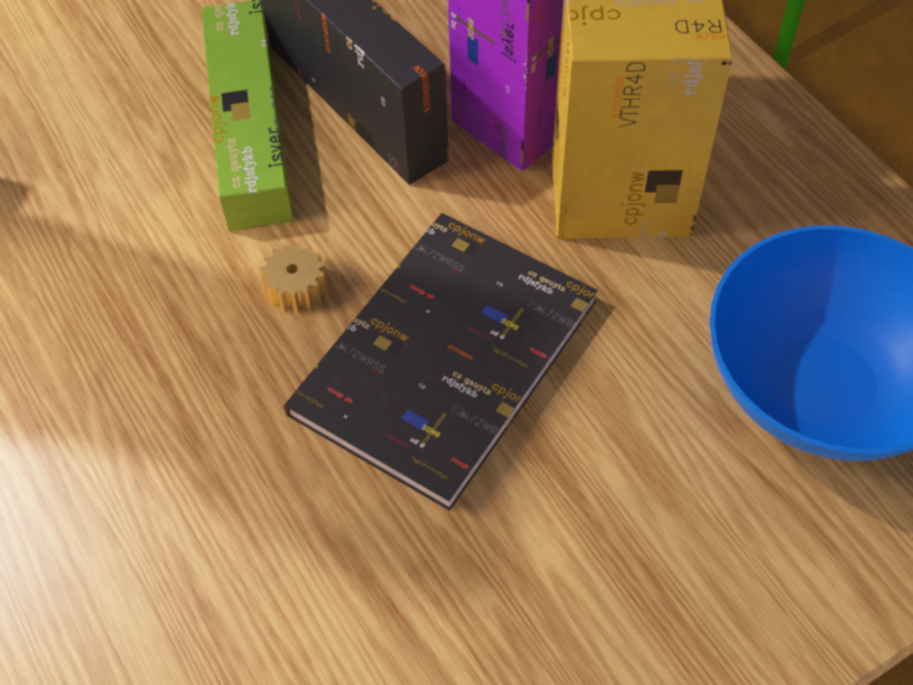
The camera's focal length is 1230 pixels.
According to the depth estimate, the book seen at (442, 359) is 76.7 cm from the camera.
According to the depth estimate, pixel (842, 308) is 78.3 cm from the camera.
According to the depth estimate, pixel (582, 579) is 70.2 cm from the camera.
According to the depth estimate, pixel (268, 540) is 71.9 cm from the camera.
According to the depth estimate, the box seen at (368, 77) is 81.2 cm from the camera.
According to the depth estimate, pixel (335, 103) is 88.8 cm from the camera.
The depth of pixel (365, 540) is 71.8 cm.
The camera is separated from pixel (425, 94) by 80.1 cm.
